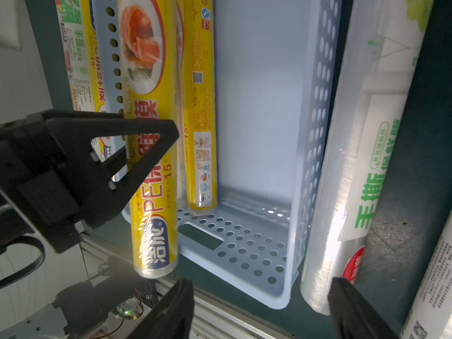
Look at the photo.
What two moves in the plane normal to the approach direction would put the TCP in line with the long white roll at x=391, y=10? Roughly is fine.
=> 80 millimetres to the right and 113 millimetres up should do it.
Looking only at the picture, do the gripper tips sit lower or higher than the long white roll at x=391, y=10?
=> In the picture, the gripper tips appear lower than the long white roll at x=391, y=10.
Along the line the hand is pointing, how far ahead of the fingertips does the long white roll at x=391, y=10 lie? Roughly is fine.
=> Around 100 millimetres forward.
